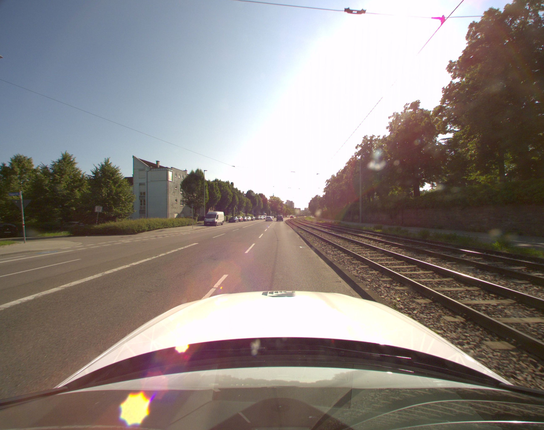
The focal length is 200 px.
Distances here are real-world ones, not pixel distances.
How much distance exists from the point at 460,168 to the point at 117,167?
38097mm

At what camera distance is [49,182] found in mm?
25672

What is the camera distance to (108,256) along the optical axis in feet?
27.6

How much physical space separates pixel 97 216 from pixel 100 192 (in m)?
3.03

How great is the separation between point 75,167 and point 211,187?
68.2 ft

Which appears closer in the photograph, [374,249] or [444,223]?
[374,249]

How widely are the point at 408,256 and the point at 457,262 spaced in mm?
1514

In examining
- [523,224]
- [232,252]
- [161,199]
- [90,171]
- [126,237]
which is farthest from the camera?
[161,199]

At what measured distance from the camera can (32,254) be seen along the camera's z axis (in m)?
9.86

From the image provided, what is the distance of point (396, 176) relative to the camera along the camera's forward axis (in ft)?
83.6

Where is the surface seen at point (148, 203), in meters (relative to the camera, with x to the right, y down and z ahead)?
(-24.99, -1.99, 39.92)

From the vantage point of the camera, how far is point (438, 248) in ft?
31.1

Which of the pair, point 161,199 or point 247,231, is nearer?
point 247,231

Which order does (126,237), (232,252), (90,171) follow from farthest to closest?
(90,171) > (126,237) > (232,252)

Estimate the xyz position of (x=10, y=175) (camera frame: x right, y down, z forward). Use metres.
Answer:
(-37.68, -5.45, 28.92)

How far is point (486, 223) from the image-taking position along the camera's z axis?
1348cm

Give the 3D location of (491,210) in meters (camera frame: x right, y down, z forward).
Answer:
(13.92, -0.20, 13.12)

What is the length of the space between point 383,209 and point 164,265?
26.0 m

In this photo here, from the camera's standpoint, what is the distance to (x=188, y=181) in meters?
37.8

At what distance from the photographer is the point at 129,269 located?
6111mm

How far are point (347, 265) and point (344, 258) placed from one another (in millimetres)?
1255

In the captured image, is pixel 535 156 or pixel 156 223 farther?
pixel 156 223

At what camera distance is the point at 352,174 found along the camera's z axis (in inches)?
1524
